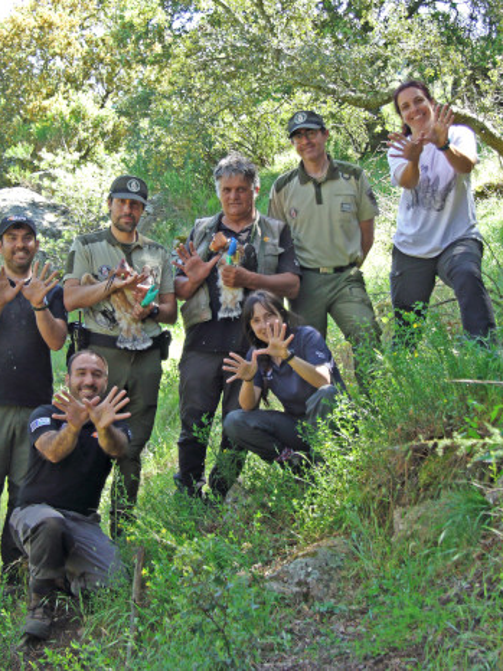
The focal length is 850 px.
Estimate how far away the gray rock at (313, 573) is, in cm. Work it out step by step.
Edges: (267, 589), (343, 539)
True size ≈ 41.7 cm
Apparent size = √((343 − 267)² + (589 − 539)²) = 91 px
Depth = focal length × true size / apparent size = 850 × 41.7 / 91 = 389.5 cm
